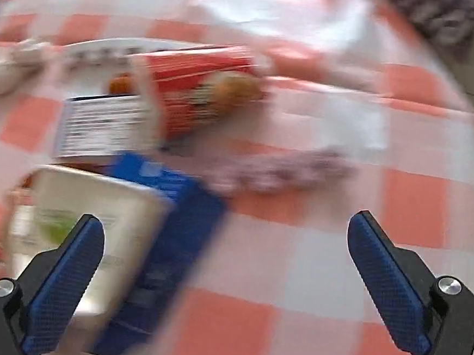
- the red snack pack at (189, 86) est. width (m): 0.053
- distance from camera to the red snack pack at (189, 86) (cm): 22.5
